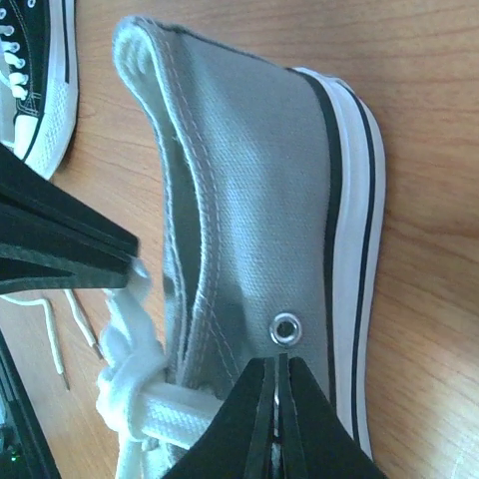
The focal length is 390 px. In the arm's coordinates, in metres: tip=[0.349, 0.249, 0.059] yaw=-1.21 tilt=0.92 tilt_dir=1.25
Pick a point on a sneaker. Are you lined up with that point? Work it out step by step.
Sneaker: pixel (272, 155)
Spot straight below the gripper: (357, 356)
Offset right in the picture ≈ -0.003 m
Offset up in the picture ≈ 0.055 m
Picture right, in the arm's axes = (cos(yaw), sin(yaw)) = (cos(-1.21), sin(-1.21)) = (0.353, -0.936)
Picture up, in the arm's axes = (-sin(yaw), cos(yaw)) = (0.936, 0.353)
Move = offset right × picture right + offset up × picture up = -0.003 × (0.353, -0.936) + 0.055 × (0.936, 0.353) = (0.050, 0.022) m
New position = tip + move = (0.349, 0.249) + (0.050, 0.022) = (0.399, 0.271) m
Length of the move = √(0.050² + 0.022²) = 0.055 m
Lined up (within 0.02 m)? 0.055 ≥ 0.02, so no
